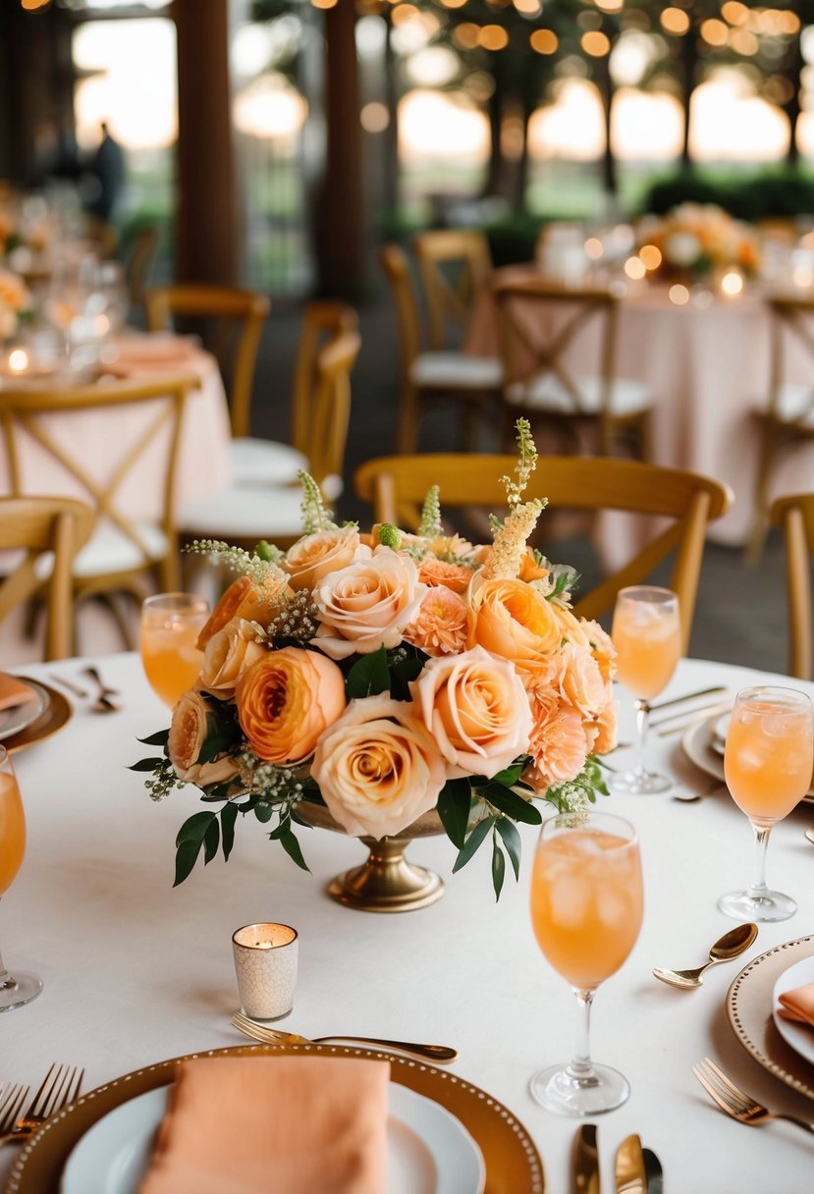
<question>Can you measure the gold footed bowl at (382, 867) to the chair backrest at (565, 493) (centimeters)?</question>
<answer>102.8cm</answer>
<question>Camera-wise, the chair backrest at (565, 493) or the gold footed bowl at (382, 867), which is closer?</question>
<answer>The gold footed bowl</answer>
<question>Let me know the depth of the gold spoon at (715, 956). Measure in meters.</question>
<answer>1.622m</answer>
